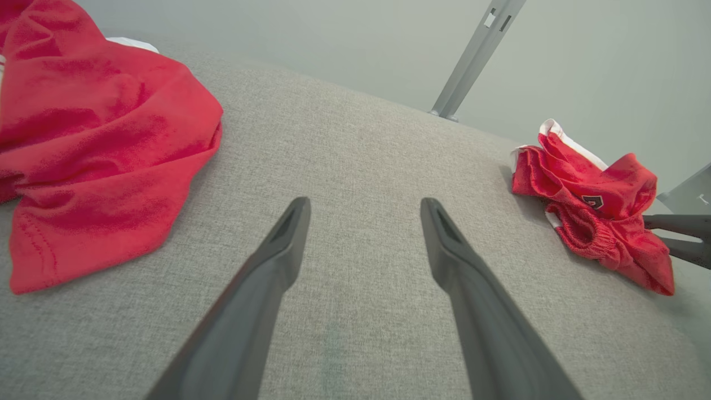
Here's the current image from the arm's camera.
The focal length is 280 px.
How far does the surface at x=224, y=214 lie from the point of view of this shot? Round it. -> 19 cm
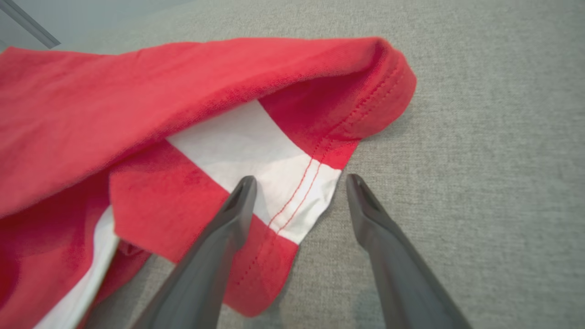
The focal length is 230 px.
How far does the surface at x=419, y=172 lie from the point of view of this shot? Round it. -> 11 cm
